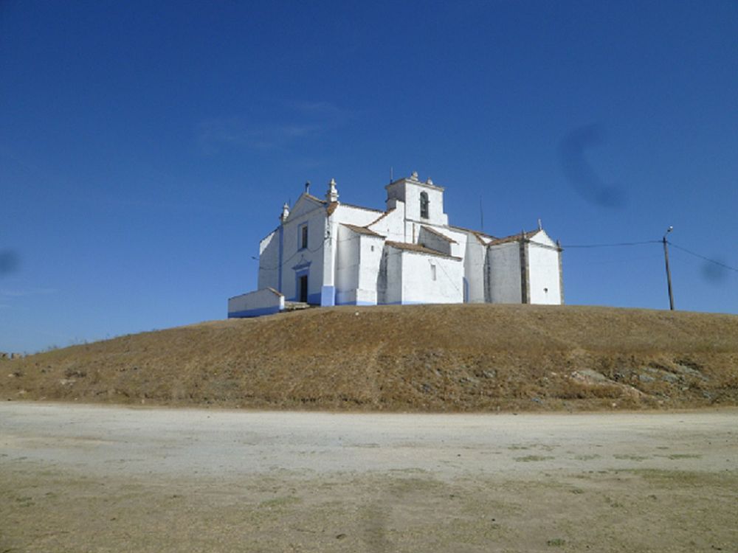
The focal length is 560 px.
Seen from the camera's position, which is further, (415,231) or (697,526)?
(415,231)

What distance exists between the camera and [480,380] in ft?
69.4

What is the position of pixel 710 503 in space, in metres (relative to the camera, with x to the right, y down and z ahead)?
(4.00, 2.66, 6.59)

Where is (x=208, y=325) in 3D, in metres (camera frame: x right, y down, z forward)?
(-9.68, 2.96, 33.94)

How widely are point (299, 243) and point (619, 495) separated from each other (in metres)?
37.4

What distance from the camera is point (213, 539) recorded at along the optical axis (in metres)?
5.41

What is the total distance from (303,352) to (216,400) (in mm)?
5108

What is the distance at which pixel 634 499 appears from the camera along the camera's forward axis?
22.1 feet

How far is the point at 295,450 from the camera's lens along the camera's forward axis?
34.6ft

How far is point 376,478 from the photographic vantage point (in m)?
8.00

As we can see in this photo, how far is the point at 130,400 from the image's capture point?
22.6 metres

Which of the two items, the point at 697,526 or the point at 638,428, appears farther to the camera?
the point at 638,428

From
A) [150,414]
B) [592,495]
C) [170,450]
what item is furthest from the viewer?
[150,414]

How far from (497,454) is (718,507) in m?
3.92

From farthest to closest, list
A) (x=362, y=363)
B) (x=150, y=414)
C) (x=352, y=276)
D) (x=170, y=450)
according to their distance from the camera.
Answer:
(x=352, y=276), (x=362, y=363), (x=150, y=414), (x=170, y=450)

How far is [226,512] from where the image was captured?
6.28 metres

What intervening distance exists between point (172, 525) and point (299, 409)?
13.7 m

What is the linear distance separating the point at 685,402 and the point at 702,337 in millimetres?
8088

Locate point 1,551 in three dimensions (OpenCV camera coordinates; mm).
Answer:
(-3374, 2522, 5160)

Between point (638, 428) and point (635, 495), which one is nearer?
point (635, 495)

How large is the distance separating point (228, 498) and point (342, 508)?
147 cm

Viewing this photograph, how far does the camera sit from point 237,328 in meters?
30.9

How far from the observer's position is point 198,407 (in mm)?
20391
